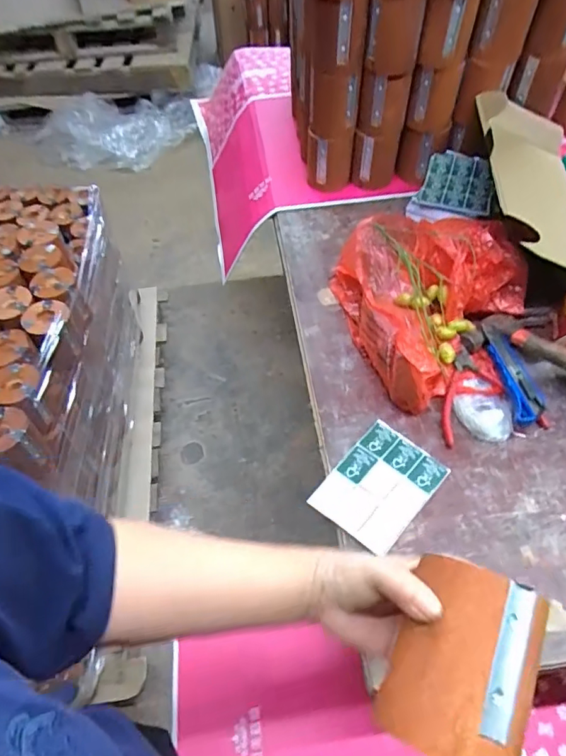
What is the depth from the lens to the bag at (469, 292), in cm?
68.3
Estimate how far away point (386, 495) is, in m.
0.564
